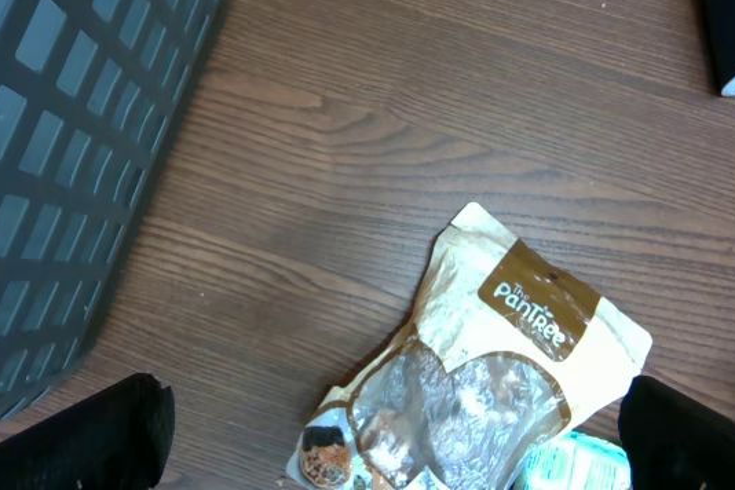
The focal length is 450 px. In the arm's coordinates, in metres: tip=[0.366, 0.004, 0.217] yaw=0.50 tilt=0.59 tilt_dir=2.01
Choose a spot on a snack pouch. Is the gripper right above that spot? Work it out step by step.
Snack pouch: at (515, 351)
Where the gripper would land: (364, 331)
Error right in the image ≈ 0.095 m
Error up in the image ≈ -0.009 m
Image right, in the arm's axes = (cos(yaw), sin(yaw)) = (cos(0.50), sin(0.50)) = (0.878, 0.479)
Image up, in the arm's axes = (-sin(yaw), cos(yaw)) = (-0.479, 0.878)
Move = error right * image right + error up * image up = 0.095 * (0.878, 0.479) + (-0.009) * (-0.479, 0.878) = (0.088, 0.038) m
New position = tip + move = (0.366, 0.004) + (0.088, 0.038) = (0.454, 0.042) m
Length of the move = sqrt(0.088^2 + 0.038^2) = 0.096 m
Lined up (within 0.02 m)? 0.096 >= 0.02, so no
